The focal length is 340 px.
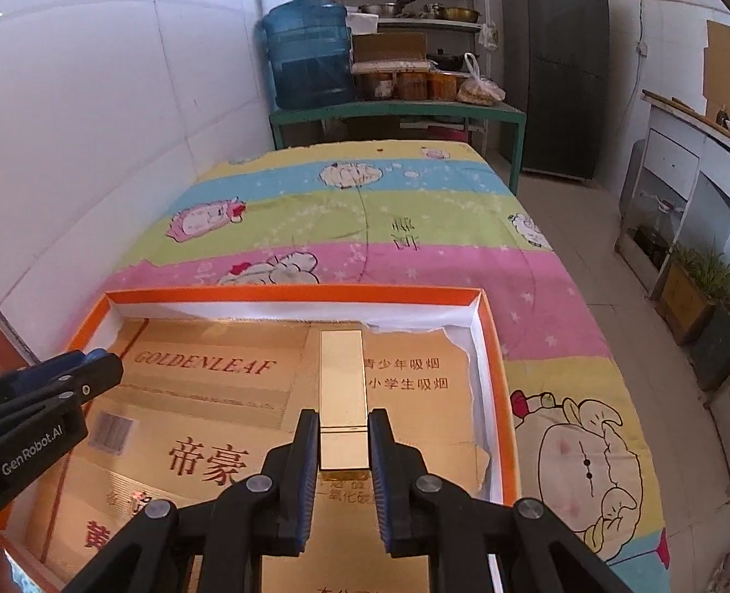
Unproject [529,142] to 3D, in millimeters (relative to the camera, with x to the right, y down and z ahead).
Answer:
(999, -953, 1702)

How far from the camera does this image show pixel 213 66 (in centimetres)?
56.3

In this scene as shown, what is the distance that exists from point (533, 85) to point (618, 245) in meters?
1.020

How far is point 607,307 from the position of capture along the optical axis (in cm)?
96.1

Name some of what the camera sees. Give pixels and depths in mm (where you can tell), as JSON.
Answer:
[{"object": "green table", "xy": [398, 109], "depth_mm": 920}, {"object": "white counter", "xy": [702, 181]}, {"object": "slim gold box", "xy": [343, 387], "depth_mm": 121}, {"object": "big blue water jug", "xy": [307, 55]}, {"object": "tiled floor", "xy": [593, 278], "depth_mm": 1079}, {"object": "shallow orange-rimmed tray", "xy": [294, 294], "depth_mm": 215}]

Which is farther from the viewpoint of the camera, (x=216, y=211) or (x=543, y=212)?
(x=543, y=212)

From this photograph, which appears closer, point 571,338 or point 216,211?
point 571,338

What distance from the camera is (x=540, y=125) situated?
63.57 inches

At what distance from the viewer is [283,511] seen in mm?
63

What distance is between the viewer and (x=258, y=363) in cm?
20.2

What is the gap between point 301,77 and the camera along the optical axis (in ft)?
2.947

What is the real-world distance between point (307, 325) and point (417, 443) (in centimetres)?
11.0

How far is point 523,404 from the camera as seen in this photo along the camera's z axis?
0.174 meters

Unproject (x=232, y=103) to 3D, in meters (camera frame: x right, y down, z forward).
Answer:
(-0.315, -0.488, 0.680)

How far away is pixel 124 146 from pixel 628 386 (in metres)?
1.254

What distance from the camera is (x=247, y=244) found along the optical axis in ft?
1.049

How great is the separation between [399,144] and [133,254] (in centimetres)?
46.9

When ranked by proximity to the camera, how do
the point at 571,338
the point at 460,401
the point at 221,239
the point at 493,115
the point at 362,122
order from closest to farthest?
the point at 460,401, the point at 571,338, the point at 221,239, the point at 493,115, the point at 362,122
